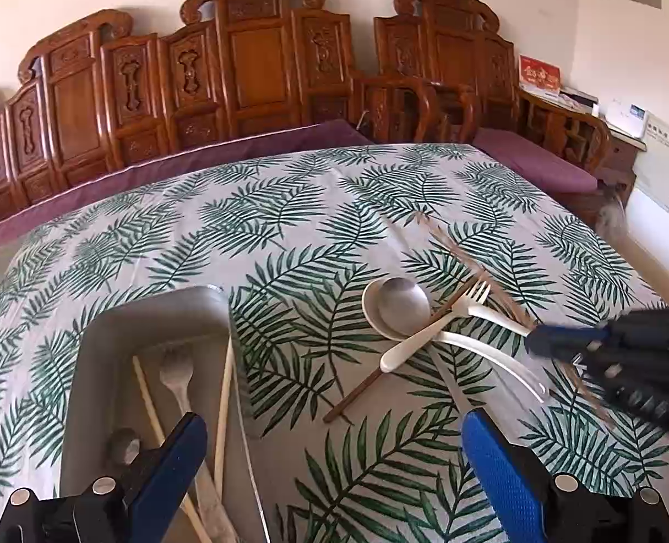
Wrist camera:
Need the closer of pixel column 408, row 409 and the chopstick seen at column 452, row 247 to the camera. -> Closer: pixel column 408, row 409
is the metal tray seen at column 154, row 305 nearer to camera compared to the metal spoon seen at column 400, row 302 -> Yep
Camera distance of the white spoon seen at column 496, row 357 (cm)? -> The depth is 22.2 cm.
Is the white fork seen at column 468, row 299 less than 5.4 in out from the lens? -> Nope
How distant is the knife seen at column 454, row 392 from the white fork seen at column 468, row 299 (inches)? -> It comes to 3.9 in.
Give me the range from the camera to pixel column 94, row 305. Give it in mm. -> Estimated at 304 mm.
